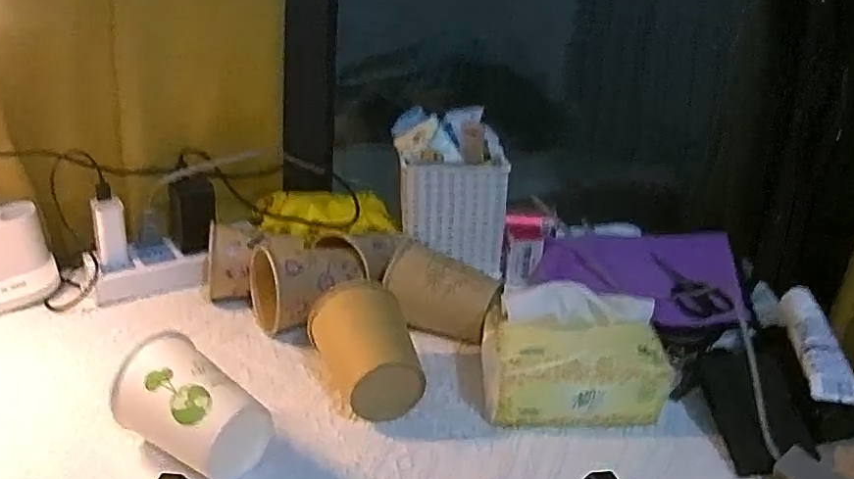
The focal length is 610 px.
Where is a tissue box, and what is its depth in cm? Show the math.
Location: (576, 363)
Edges: (577, 425), (578, 325)
Size in the image = √((578 − 577)² + (425 − 325)²) = 100 px
Physical size ≈ 6.6 cm
Depth = focal length × physical size ÷ size in the image = 610 × 6.6 ÷ 100 = 40.3 cm
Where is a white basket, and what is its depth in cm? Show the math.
Location: (455, 202)
Edges: (402, 218), (505, 218)
Size in the image = 505 − 402 = 103 px
Physical size ≈ 9.7 cm
Depth = focal length × physical size ÷ size in the image = 610 × 9.7 ÷ 103 = 57.4 cm
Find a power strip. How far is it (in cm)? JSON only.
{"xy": [139, 265], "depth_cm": 54.2}
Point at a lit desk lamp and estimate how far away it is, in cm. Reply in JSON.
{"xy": [2, 256], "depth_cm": 51.3}
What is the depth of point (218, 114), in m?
0.549
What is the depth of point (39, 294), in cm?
51.6
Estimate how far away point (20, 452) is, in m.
0.343
